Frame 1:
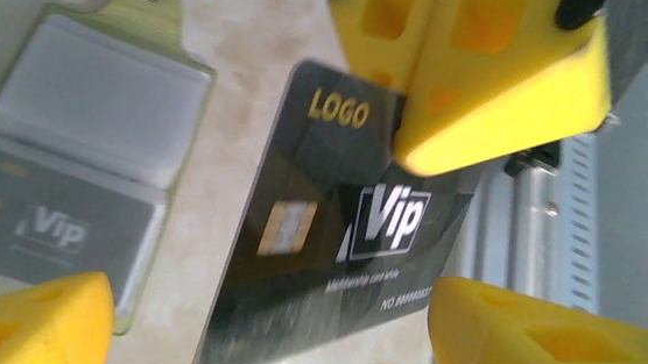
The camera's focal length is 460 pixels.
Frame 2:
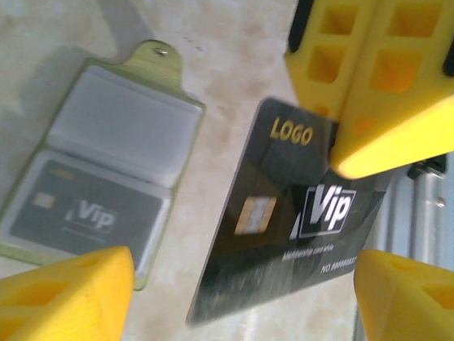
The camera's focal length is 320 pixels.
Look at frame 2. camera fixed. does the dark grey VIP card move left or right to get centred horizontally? right
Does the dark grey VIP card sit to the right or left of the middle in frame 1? left
